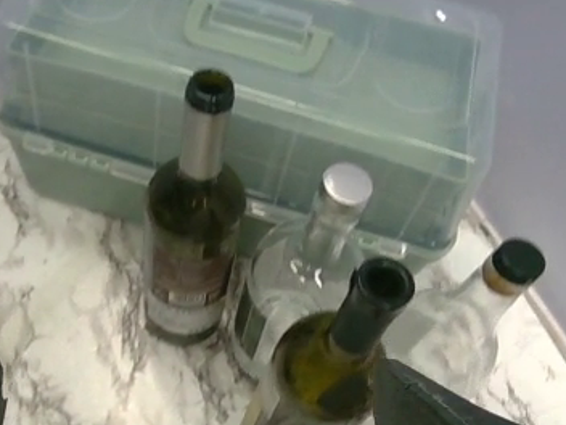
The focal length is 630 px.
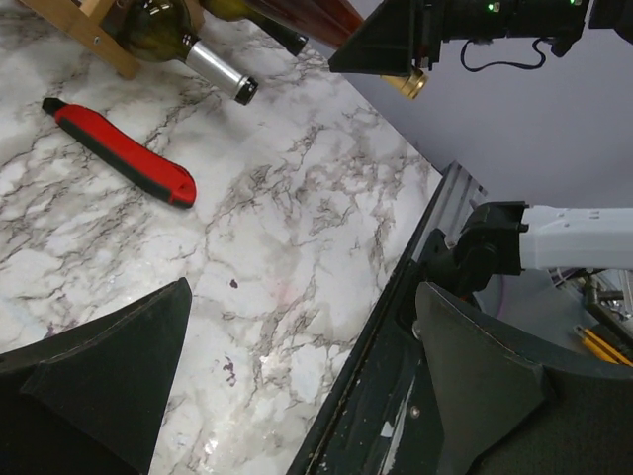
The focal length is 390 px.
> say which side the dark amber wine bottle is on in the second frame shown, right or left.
left
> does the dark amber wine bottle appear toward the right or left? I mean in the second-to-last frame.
left
